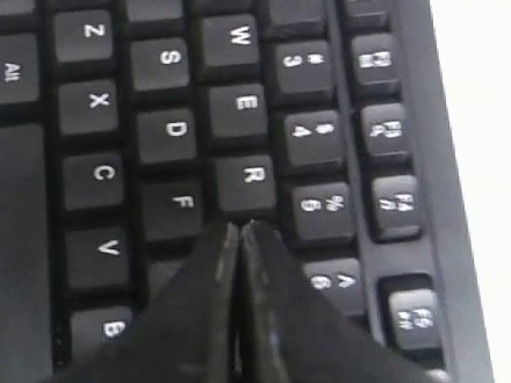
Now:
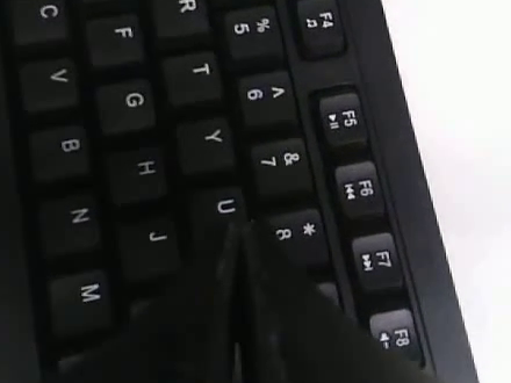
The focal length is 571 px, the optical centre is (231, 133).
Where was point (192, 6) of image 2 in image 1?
[259, 175]
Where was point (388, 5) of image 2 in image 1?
[462, 168]
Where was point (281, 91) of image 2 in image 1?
[352, 280]
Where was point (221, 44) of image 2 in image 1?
[288, 219]
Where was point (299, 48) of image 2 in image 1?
[372, 229]
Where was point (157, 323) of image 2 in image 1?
on the gripper
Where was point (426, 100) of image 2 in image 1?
[498, 279]
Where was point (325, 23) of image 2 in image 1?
[404, 206]
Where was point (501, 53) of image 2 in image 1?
out of view
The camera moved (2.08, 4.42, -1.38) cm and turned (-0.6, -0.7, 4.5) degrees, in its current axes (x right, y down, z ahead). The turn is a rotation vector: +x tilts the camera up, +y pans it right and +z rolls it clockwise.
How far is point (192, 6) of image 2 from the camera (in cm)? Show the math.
Same point in image 1: (259, 175)
Lens distortion: small
Corrected for the turn = (259, 175) rotated by (0.6, 0.7, -4.5) degrees = (269, 166)
Shift in y = 166 − 6 = 160 px
Pixels from centre = 166 − 133 = 33 px
Depth = (focal length × move down − pixels from centre × move ahead) / shift = (571 × 4.42 − 33 × (-1.38)) / 160 = (2523.82 − (-45.54)) / 160 = 2569.36 / 160 = 16.1 cm
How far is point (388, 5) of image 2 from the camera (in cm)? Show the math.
Same point in image 1: (462, 168)
Lens distortion: small
Corrected for the turn = (462, 168) rotated by (0.6, 0.7, -4.5) degrees = (472, 144)
Shift in y = 144 − 5 = 139 px
Pixels from centre = 144 − 133 = 11 px
Depth = (focal length × move down − pixels from centre × move ahead) / shift = (571 × 4.42 − 11 × (-1.38)) / 139 = (2523.82 − (-15.18)) / 139 = 2539 / 139 = 18.3 cm
